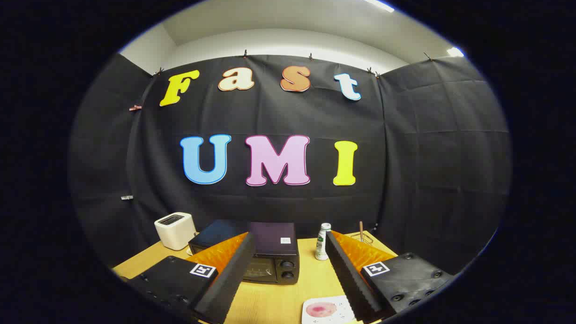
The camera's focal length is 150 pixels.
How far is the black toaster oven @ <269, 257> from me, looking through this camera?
Looks like 13in.
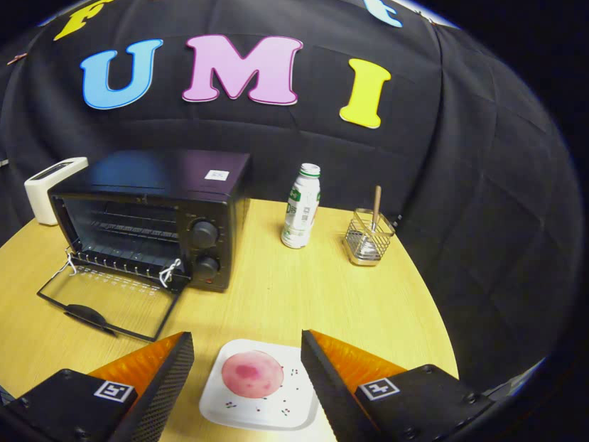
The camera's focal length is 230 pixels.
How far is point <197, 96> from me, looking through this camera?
Looks like 23in.
